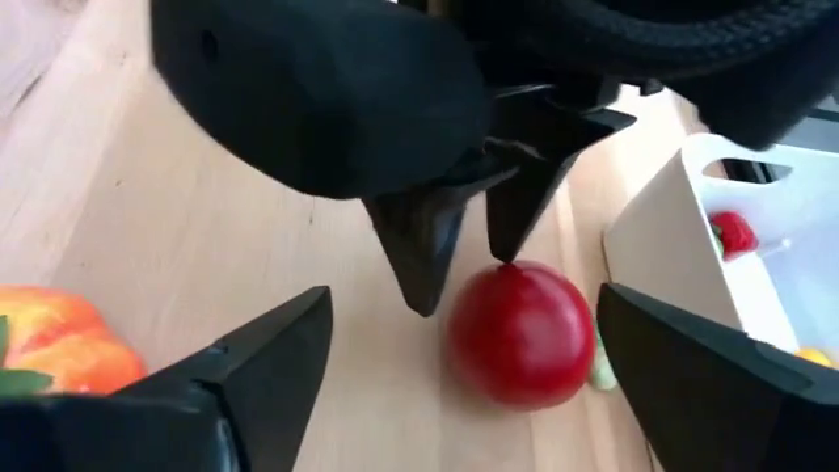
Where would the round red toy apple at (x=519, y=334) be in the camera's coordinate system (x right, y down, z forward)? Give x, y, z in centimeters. (4.2, 4.1, 18.1)
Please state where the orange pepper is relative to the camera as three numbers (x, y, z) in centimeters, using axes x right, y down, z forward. (-11.8, 3.6, 14.1)
